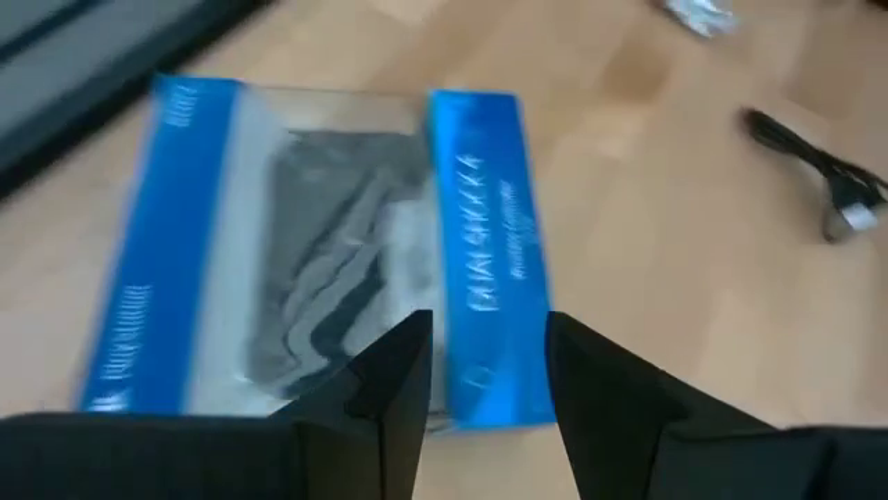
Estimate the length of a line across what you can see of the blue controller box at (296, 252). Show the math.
Actual span ~ 18.1 cm
Opposite edges: (123, 244), (543, 264)
Apparent span = sqrt((543 - 123)**2 + (264 - 244)**2) = 420 px
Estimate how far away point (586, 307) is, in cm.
27.5
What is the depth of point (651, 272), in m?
0.29
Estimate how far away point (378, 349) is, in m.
0.08
